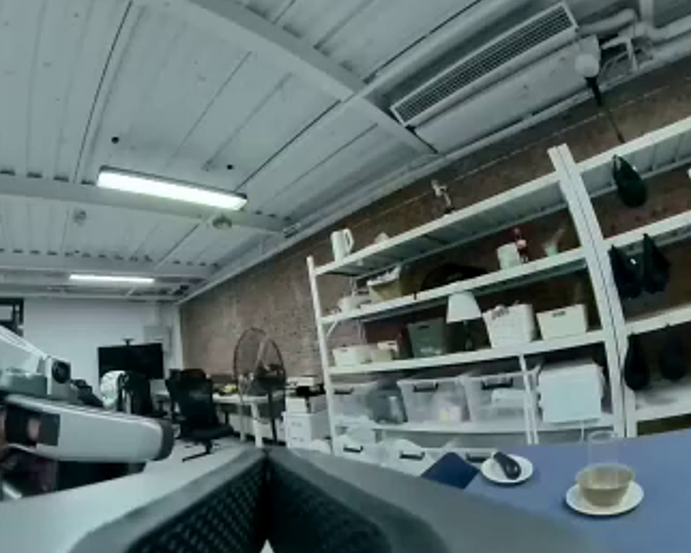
Q1. Is the plate at (x=492, y=470) out past 1 metre from the camera? Return a boolean.
A1. false

Q2. What distance separates point (x=395, y=329) from the camera?
A2. 2.87 metres

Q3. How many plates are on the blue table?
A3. There are two plates on the blue table.

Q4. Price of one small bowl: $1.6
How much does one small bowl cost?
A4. One small bowl costs $1.6.

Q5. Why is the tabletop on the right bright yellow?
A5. The tabletop on the right is actually blue, not yellow.

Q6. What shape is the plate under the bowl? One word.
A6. Round

Q7. Give me the range from the camera to point (x=355, y=365).
A7. 2.41 metres

